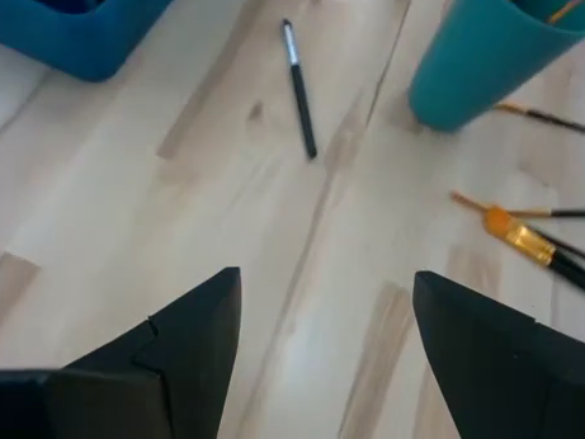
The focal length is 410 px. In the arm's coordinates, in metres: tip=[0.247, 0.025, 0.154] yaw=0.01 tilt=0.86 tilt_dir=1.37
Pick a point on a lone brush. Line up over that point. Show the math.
Lone brush: at (300, 86)
Going straight down, the gripper lands at: (249, 364)
Error right in the image ≈ 0.028 m
Error up in the image ≈ 0.205 m
Image right, in the arm's axes = (cos(yaw), sin(yaw)) = (cos(0.01), sin(0.01)) = (1.000, 0.010)
Image up, in the arm's axes = (-sin(yaw), cos(yaw)) = (-0.010, 1.000)
Move = error right × image right + error up × image up = 0.028 × (1.000, 0.010) + 0.205 × (-0.010, 1.000) = (0.026, 0.205) m
Target = tip + move = (0.247, 0.025) + (0.026, 0.205) = (0.273, 0.230) m
Distance to move = √(0.026² + 0.205²) = 0.207 m
Lined up before moving (within 0.02 m)? 0.207 ≥ 0.02, so no
